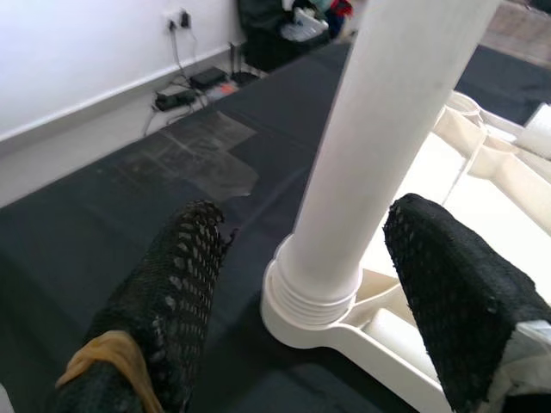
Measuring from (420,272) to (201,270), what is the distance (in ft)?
0.166

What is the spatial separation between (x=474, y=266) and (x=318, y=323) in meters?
0.133

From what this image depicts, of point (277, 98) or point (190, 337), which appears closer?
point (190, 337)

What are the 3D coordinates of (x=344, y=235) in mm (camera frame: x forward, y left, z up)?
(147, -30, -13)

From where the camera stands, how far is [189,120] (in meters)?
0.343

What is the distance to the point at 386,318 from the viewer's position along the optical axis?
0.675ft

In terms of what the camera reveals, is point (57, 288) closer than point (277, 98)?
Yes

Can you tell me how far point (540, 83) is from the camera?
1.732 ft

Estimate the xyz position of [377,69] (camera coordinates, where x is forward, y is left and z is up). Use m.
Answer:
(0.106, -0.032, 0.042)

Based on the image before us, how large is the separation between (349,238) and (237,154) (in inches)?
7.40

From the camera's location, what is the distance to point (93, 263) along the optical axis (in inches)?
8.61

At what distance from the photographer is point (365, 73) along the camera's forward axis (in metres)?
0.110

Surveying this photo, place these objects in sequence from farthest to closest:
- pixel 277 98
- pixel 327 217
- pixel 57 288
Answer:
pixel 277 98 > pixel 57 288 > pixel 327 217

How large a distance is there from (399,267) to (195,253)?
2.10 inches

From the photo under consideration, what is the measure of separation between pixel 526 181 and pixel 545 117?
0.230 feet

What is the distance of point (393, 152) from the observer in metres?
0.120

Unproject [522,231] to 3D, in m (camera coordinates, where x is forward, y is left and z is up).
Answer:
(0.284, -0.205, -0.022)

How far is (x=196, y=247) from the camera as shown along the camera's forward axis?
7.9cm

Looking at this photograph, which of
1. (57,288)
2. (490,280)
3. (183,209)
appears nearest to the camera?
(490,280)

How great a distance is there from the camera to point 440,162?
32.4cm

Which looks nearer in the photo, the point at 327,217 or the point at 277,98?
the point at 327,217

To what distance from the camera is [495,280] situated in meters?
0.060
